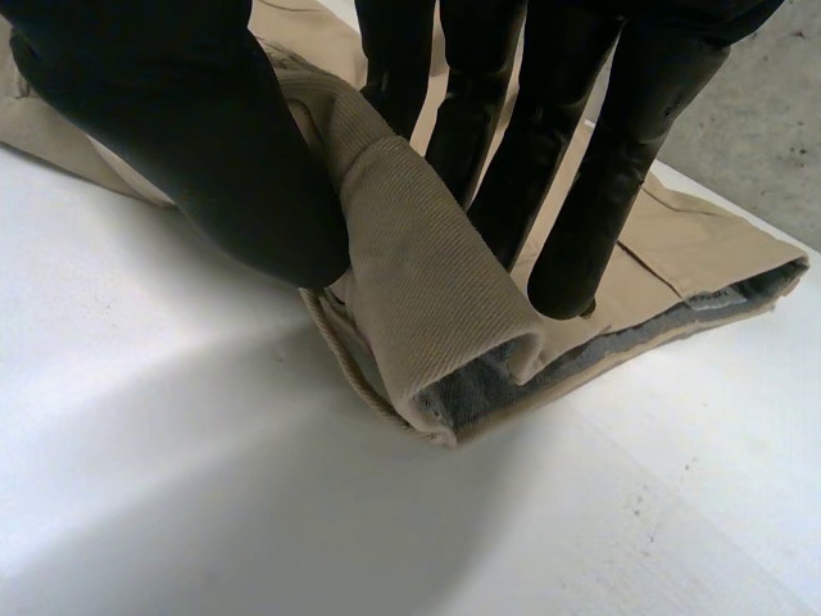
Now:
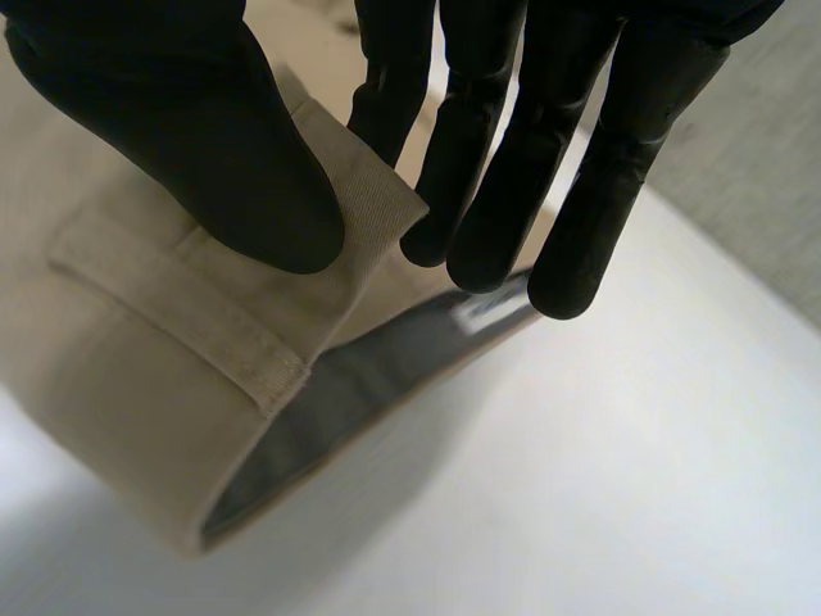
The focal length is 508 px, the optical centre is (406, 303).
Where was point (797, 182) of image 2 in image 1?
out of view
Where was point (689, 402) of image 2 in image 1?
out of view
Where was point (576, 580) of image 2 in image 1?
out of view
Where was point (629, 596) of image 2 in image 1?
out of view
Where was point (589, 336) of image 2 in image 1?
[792, 377]
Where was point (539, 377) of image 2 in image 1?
[764, 427]
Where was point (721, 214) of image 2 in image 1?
out of view
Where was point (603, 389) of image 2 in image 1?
out of view
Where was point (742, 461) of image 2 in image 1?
out of view
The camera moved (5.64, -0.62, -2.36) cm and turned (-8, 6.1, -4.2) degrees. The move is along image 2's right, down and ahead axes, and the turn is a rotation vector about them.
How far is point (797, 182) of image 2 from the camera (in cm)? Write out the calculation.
Match in image 1: out of view, so can't triangulate
Depth by eye ≈ 53.7 cm
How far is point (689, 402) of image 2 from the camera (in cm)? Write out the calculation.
Match in image 1: out of view, so can't triangulate
Depth by eye ≈ 30.2 cm
